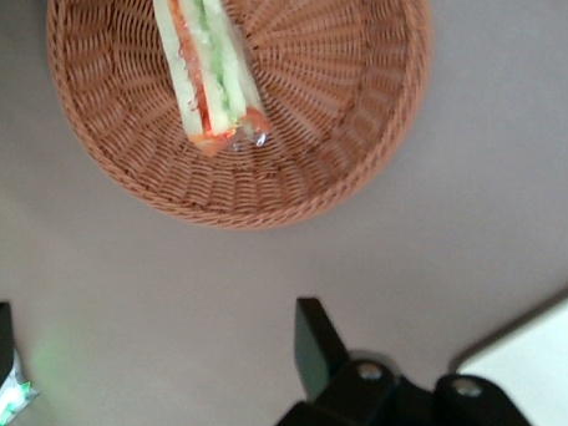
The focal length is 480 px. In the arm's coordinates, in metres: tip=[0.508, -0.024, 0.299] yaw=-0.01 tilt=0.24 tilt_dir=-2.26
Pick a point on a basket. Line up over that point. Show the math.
Basket: pixel (343, 4)
Where the gripper would land: (238, 135)
Gap right in the picture ≈ 0.074 m
Gap up in the picture ≈ 0.077 m
Picture right, in the arm's axes = (cos(yaw), sin(yaw)) = (cos(-0.01), sin(-0.01)) = (1.000, -0.010)
Picture up, in the arm's axes = (-sin(yaw), cos(yaw)) = (0.010, 1.000)
Move = gap right × picture right + gap up × picture up = 0.074 × (1.000, -0.010) + 0.077 × (0.010, 1.000) = (0.075, 0.076) m
New position = tip + move = (0.508, -0.024) + (0.075, 0.076) = (0.583, 0.052) m
Length of the move = √(0.075² + 0.076²) = 0.107 m
Lined up already (within 0.02 m)? 0.107 ≥ 0.02, so no
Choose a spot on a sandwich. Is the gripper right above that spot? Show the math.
Sandwich: pixel (206, 57)
Where the gripper would land: (238, 135)
Gap right in the picture ≈ -0.026 m
Gap up in the picture ≈ 0.046 m
Picture right, in the arm's axes = (cos(yaw), sin(yaw)) = (cos(-0.01), sin(-0.01)) = (1.000, -0.010)
Picture up, in the arm's axes = (-sin(yaw), cos(yaw)) = (0.010, 1.000)
Move = gap right × picture right + gap up × picture up = -0.026 × (1.000, -0.010) + 0.046 × (0.010, 1.000) = (-0.026, 0.046) m
New position = tip + move = (0.508, -0.024) + (-0.026, 0.046) = (0.482, 0.022) m
Length of the move = √((-0.026)² + 0.046²) = 0.053 m
Lined up (within 0.02 m)? 0.053 ≥ 0.02, so no
